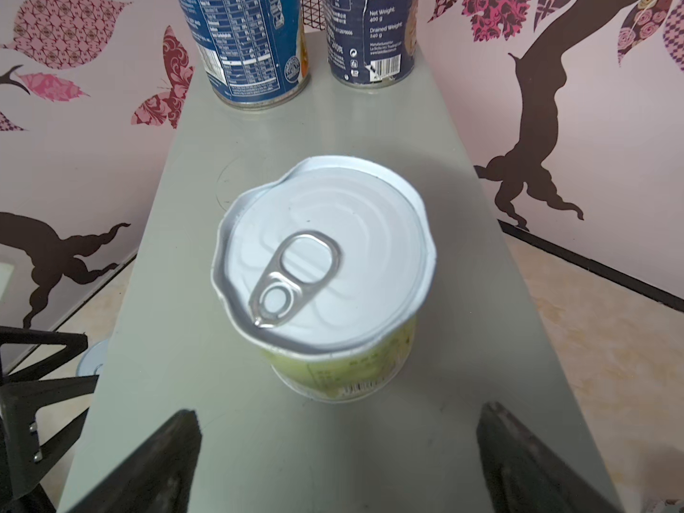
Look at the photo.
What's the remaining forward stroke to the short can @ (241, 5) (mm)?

178 mm

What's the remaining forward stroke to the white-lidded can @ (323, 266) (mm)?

27 mm

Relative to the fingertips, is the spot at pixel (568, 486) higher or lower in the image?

lower

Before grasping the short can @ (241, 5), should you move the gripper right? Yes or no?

no

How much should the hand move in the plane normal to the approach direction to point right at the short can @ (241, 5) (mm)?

57 mm left; 120 mm up

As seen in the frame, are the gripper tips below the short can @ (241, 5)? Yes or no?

yes

